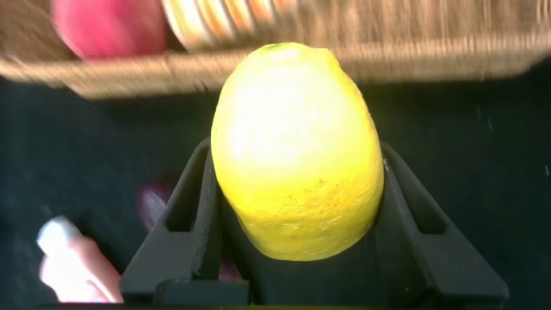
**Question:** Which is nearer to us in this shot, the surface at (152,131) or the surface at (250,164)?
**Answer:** the surface at (250,164)

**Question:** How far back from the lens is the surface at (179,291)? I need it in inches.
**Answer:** about 2.7 inches

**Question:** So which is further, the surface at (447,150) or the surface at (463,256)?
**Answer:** the surface at (447,150)

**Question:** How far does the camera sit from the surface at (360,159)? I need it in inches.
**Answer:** about 3.7 inches

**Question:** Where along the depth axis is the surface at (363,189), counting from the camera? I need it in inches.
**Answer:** about 3.9 inches

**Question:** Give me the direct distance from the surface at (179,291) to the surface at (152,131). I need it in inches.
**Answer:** about 8.1 inches

